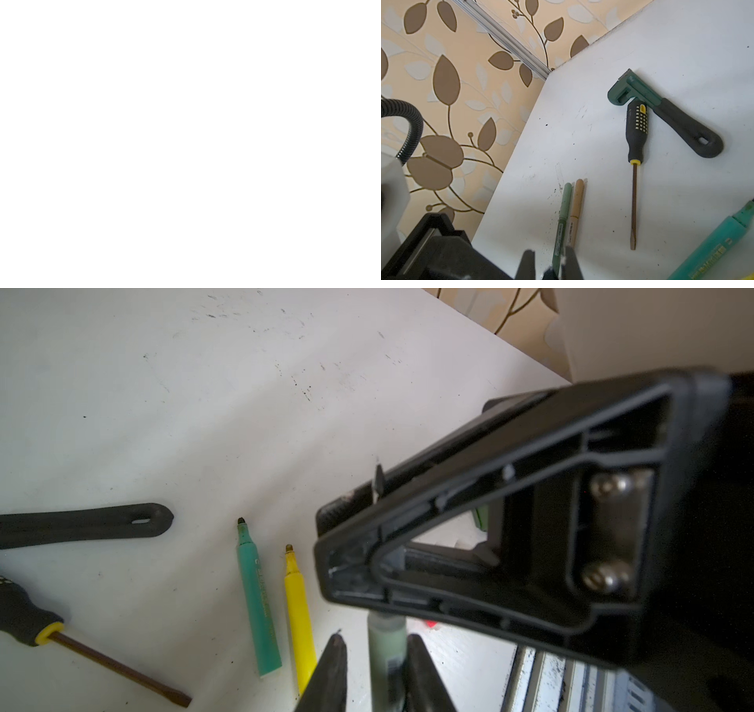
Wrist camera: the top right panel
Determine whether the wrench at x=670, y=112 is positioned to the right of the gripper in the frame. Yes
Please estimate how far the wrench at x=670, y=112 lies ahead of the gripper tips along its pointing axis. 20.3 centimetres
